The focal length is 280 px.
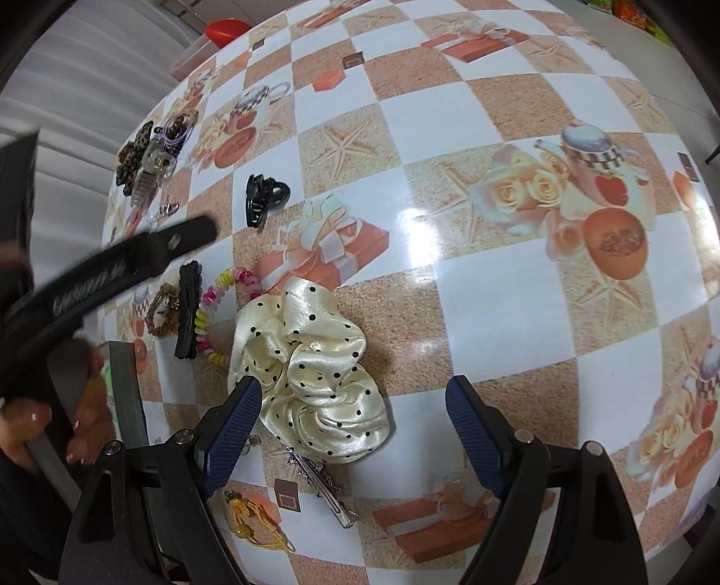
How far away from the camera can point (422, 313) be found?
137mm

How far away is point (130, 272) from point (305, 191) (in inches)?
4.79

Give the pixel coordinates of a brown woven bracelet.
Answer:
(162, 311)

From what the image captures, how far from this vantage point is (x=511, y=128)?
0.405 feet

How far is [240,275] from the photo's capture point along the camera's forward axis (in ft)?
0.58

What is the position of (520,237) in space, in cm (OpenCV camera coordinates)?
(8.7, -3.6, 12.1)

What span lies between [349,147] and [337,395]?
0.15 metres

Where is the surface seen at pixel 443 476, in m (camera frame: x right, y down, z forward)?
(0.049, 0.091, 0.123)

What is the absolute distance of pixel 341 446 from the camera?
13.0cm

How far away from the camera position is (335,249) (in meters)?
0.16

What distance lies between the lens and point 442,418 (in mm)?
127

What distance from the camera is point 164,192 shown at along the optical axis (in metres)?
0.26

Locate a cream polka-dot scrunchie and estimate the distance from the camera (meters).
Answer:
[311,374], 0.114 meters

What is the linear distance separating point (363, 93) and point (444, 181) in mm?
104

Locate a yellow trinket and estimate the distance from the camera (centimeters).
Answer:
(252, 522), 16.3 centimeters

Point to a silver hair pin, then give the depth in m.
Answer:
(322,486), 0.140 m

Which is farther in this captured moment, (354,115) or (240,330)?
(354,115)

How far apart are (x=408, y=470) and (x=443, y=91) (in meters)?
0.24

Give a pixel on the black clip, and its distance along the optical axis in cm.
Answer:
[187,311], 19.9 cm

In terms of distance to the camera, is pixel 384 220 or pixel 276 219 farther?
pixel 276 219

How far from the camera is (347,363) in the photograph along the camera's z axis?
110mm

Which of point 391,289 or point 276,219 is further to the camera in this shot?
point 276,219

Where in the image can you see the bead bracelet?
[212, 311]
